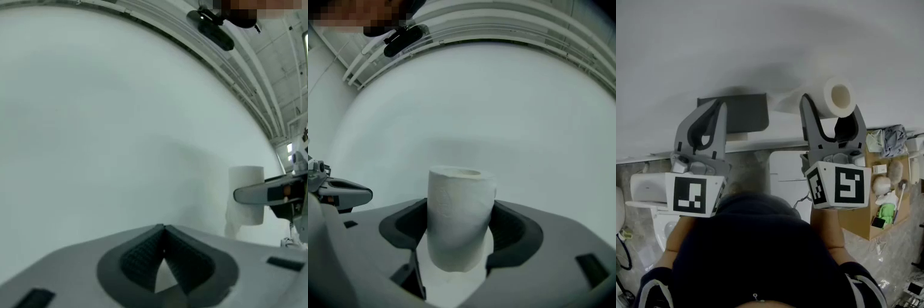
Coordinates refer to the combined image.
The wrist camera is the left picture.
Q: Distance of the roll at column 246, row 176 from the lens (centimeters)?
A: Approximately 15.2 centimeters
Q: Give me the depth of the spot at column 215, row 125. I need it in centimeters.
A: Approximately 39.6 centimeters
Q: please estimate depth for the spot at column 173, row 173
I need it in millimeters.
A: Approximately 208 millimeters
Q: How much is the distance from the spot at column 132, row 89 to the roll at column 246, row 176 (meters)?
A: Approximately 0.288 meters
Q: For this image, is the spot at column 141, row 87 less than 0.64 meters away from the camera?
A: Yep
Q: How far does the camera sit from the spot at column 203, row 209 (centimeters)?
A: Approximately 20.7 centimeters
